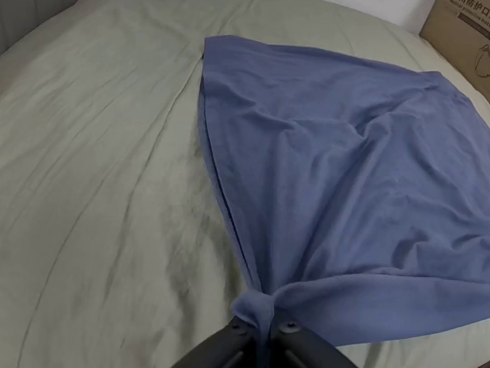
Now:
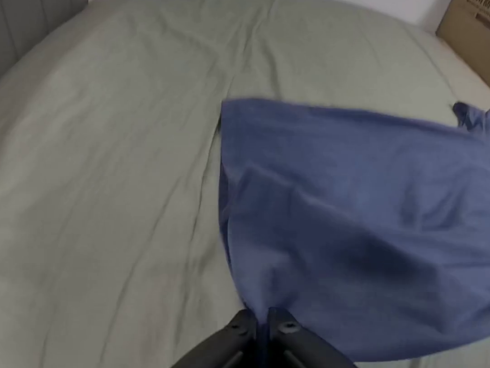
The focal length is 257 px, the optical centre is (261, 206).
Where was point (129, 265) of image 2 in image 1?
[76, 214]
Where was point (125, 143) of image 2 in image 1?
[91, 111]
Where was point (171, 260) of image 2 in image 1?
[115, 210]
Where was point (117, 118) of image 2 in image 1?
[88, 92]
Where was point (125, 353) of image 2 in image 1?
[60, 299]
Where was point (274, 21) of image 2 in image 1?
[251, 14]
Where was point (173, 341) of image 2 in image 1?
[106, 288]
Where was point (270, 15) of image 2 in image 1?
[248, 9]
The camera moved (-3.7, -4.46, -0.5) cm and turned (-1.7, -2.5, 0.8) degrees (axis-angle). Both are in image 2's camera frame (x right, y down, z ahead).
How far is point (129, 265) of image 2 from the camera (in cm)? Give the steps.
In image 1: (76, 214)
Lens distortion: too large to triangulate
Depth by eye ≈ 19.0 cm
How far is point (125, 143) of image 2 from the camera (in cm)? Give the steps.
In image 1: (91, 111)
Lens distortion: too large to triangulate
Depth by eye ≈ 25.5 cm
